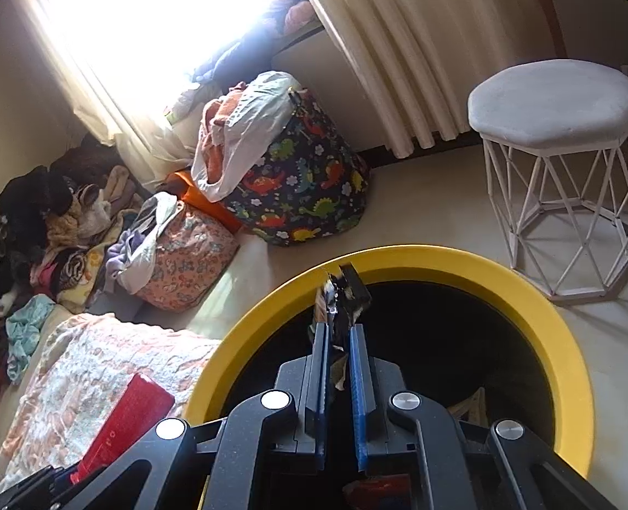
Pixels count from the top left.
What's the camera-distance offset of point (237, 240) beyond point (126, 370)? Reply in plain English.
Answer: Close to 1268 mm.
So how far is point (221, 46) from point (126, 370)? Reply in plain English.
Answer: Around 1357 mm.
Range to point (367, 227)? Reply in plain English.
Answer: It's 1181 mm away.
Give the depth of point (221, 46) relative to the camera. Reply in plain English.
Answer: Roughly 1225 mm.
